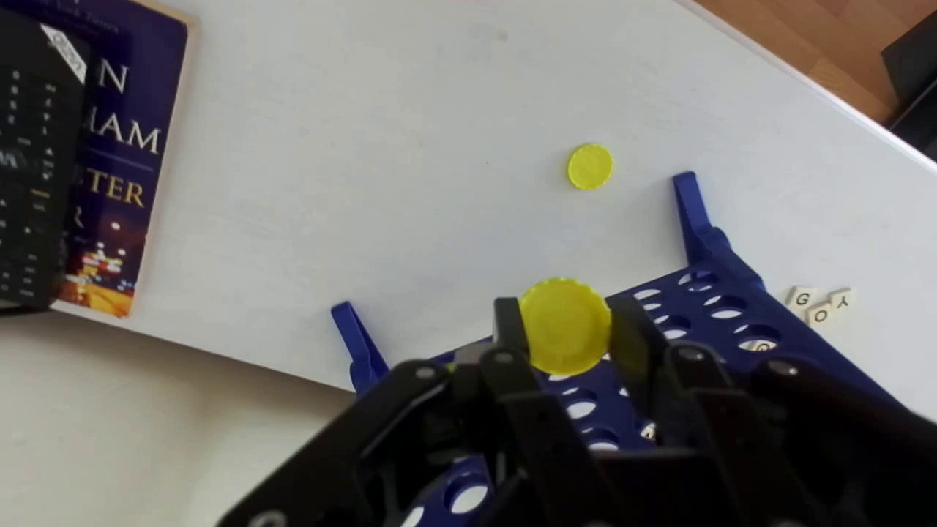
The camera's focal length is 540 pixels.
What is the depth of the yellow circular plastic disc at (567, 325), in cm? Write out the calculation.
Actual span: about 3.1 cm
Opposite edges: (558, 278), (577, 373)
Span in pixels = sqrt((577 - 558)^2 + (373 - 278)^2) = 97 px
Distance from the camera = focal length * actual span / span in pixels = 540 * 3.1 / 97 = 17.3 cm
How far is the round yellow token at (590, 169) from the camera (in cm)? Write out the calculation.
Actual span: about 3.1 cm
Opposite edges: (590, 143), (590, 189)
Span in pixels = 189 - 143 = 46 px
Distance from the camera = focal length * actual span / span in pixels = 540 * 3.1 / 46 = 36.4 cm
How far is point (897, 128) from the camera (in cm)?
108.3
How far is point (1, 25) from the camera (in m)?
0.269
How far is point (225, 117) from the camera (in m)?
0.333
